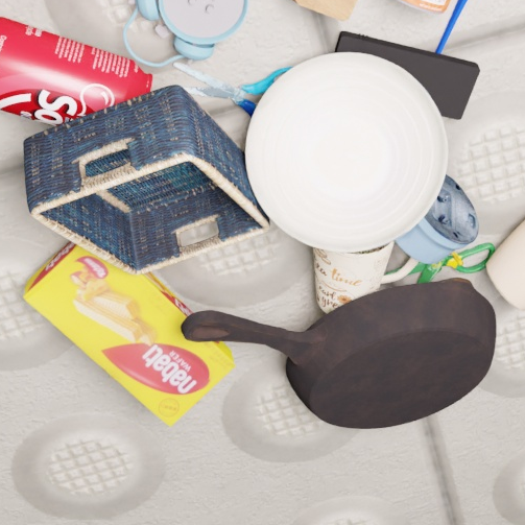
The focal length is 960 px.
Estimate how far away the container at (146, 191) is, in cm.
81.8
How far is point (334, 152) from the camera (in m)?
0.829
